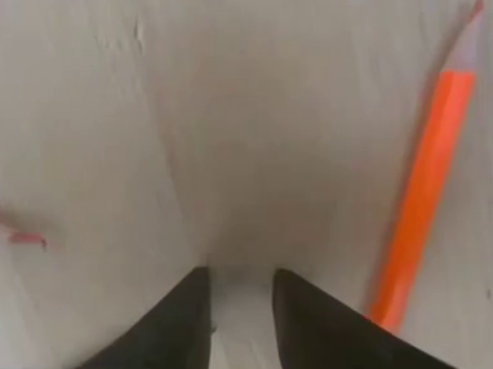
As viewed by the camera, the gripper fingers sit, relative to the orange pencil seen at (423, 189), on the left.
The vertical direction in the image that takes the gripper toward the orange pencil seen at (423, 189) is up.
